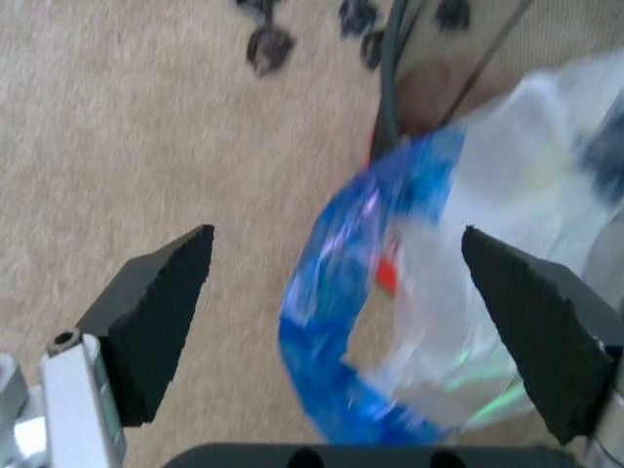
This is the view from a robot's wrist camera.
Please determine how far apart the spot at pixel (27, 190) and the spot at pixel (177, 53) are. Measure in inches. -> 9.7 inches.
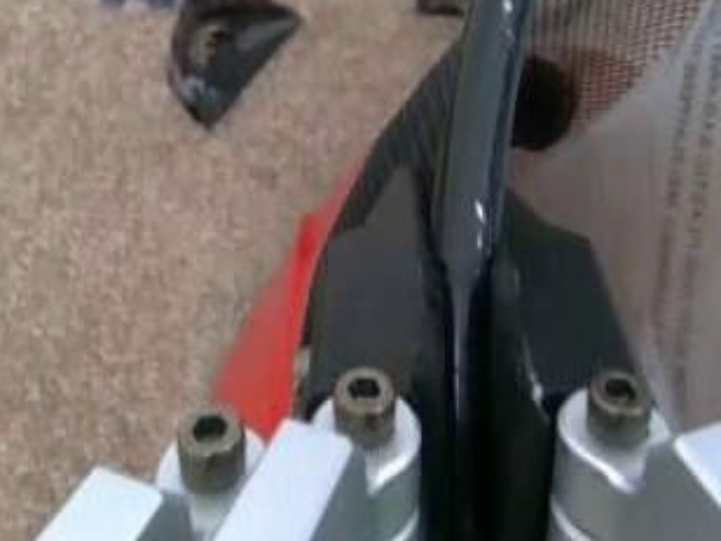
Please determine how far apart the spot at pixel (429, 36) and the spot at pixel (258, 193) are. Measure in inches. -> 4.8 inches.
